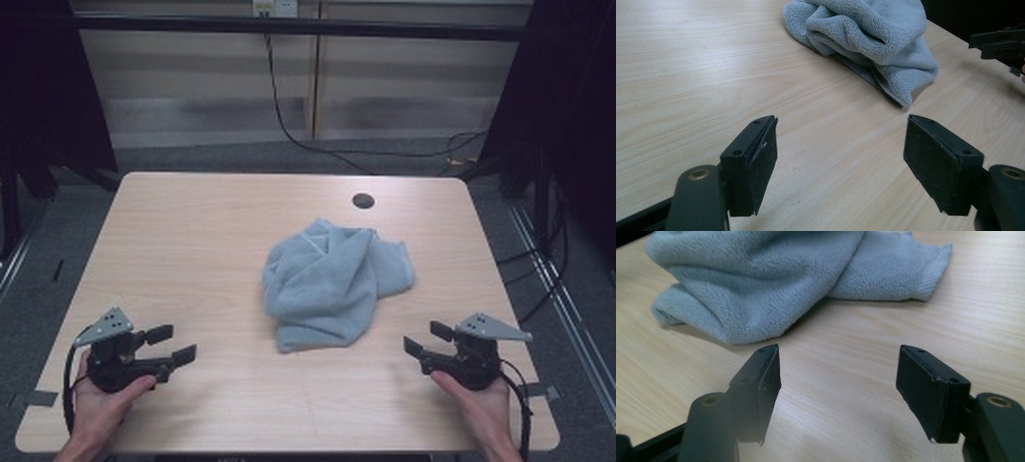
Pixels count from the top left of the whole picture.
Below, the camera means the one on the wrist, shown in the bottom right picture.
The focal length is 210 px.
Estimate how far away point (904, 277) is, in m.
0.193
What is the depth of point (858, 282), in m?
0.202
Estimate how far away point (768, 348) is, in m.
0.095
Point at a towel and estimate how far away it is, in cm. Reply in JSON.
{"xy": [761, 278], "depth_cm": 18.9}
